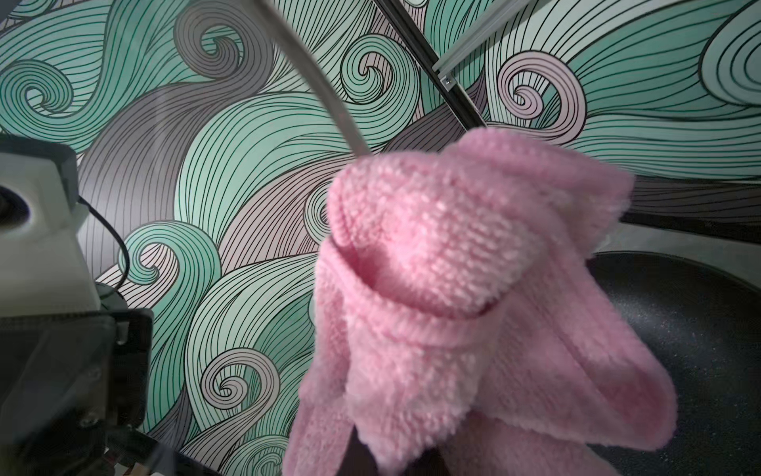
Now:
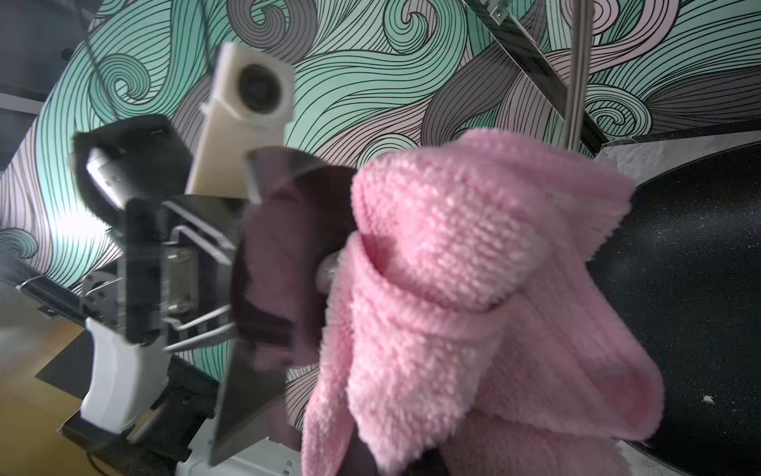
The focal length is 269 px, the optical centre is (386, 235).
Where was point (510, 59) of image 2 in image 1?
[457, 121]
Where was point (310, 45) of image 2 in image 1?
[264, 82]
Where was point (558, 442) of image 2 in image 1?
moved
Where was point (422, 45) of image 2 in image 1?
[377, 97]
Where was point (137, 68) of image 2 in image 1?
[57, 79]
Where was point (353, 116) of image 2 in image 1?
[303, 156]
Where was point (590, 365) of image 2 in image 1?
moved
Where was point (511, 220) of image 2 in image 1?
moved
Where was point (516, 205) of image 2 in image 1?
moved
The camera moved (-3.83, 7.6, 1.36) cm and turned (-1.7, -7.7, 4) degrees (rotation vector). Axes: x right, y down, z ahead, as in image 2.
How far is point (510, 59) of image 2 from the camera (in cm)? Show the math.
Match in image 1: (457, 121)
Lens distortion: small, but non-square pixels can throw off triangulation
Estimated depth ≈ 60.2 cm
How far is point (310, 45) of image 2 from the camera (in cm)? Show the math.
Match in image 1: (264, 82)
Lens distortion: small, but non-square pixels can throw off triangulation
Estimated depth ≈ 56.8 cm
